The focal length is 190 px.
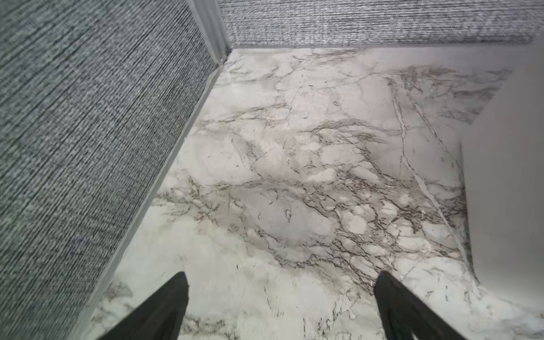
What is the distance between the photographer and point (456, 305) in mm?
182

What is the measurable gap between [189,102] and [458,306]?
1.735 feet

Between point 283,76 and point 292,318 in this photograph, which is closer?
point 292,318

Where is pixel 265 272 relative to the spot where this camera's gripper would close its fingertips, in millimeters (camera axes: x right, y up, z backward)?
(-16, -55, -126)

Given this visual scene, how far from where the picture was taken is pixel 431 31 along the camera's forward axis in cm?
37.0

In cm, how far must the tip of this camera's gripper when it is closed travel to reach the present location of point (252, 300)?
14.3

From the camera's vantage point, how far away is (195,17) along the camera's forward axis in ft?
1.372

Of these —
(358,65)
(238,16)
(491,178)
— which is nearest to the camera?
(491,178)

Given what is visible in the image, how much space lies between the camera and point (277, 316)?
0.200 meters

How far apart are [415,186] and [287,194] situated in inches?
6.32

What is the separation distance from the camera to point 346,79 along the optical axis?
34.2 cm

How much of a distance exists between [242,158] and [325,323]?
21.8cm

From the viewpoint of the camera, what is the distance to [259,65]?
0.397 meters

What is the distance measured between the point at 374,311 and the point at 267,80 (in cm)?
37.0

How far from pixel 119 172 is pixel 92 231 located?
0.087m

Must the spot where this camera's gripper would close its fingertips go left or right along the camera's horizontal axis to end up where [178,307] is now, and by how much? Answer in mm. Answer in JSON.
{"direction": "left", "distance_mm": 45}

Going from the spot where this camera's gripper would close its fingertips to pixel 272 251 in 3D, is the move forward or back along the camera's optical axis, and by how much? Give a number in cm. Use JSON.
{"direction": "forward", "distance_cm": 13.4}

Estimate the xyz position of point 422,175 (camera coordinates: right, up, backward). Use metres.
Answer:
(0.182, -0.001, -0.244)

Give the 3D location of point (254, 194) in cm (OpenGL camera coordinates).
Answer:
(-3.5, -2.6, -26.2)

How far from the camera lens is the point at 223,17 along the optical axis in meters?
0.442

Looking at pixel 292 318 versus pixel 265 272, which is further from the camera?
pixel 265 272

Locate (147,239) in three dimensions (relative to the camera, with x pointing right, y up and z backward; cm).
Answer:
(-18.2, -8.3, -26.0)

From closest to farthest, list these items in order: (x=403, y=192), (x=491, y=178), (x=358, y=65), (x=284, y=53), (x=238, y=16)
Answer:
(x=491, y=178), (x=403, y=192), (x=358, y=65), (x=284, y=53), (x=238, y=16)

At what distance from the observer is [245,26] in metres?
0.447

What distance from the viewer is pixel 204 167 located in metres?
0.297

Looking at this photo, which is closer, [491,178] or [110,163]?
[491,178]

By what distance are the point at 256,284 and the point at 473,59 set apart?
0.474 metres
